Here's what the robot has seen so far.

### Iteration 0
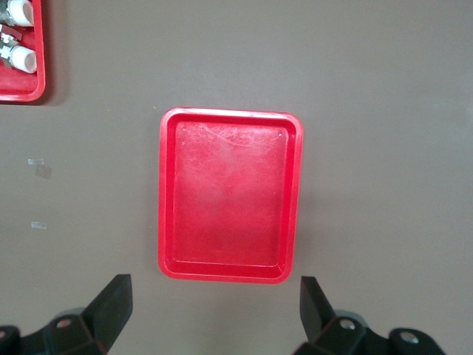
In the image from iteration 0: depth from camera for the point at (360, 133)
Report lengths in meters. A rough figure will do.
0.56 m

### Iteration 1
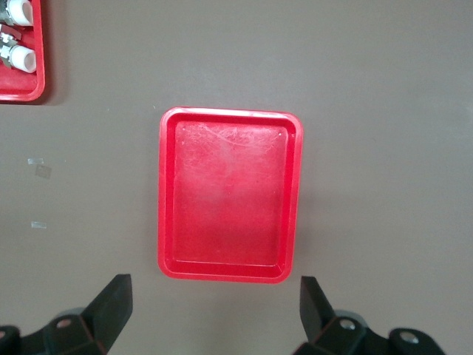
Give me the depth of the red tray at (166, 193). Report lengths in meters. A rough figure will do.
0.54 m

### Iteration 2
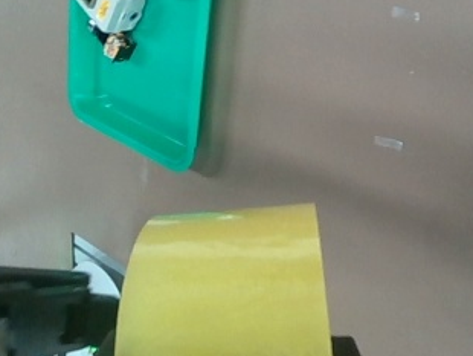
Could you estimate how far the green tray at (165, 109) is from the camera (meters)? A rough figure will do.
0.79 m
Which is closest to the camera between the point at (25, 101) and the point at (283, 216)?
the point at (283, 216)
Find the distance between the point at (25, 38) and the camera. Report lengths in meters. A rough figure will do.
0.99 m
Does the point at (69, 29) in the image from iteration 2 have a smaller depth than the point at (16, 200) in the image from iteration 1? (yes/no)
no

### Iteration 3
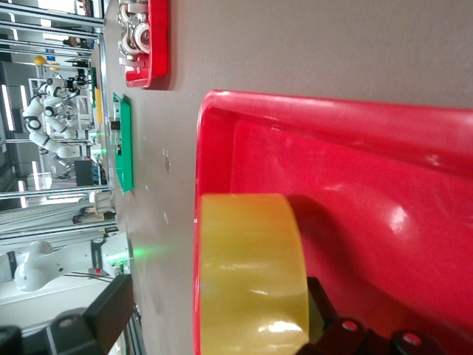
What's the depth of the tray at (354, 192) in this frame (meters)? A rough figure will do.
0.15 m
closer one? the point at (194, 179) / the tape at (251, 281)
the tape at (251, 281)
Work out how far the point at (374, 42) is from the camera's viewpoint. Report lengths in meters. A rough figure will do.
0.13 m
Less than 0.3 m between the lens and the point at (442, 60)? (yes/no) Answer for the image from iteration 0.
no
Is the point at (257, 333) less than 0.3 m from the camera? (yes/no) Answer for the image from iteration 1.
no
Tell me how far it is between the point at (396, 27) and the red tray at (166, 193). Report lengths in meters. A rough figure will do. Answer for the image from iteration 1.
0.53 m
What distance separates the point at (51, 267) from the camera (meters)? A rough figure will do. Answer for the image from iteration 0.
0.60 m
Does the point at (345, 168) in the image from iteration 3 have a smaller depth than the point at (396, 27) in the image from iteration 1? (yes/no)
yes
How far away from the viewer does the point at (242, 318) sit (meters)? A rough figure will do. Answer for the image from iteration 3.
0.12 m
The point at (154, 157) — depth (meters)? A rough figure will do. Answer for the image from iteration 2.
0.80 m
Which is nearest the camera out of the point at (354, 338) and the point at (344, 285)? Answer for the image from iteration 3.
the point at (354, 338)
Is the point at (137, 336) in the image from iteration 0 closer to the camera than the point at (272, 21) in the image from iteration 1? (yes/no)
no
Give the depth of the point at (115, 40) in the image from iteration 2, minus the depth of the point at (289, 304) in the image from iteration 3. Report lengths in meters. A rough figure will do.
0.66 m
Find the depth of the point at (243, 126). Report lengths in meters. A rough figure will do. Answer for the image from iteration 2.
0.71 m
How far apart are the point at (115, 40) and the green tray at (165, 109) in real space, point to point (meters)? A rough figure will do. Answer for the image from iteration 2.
0.11 m
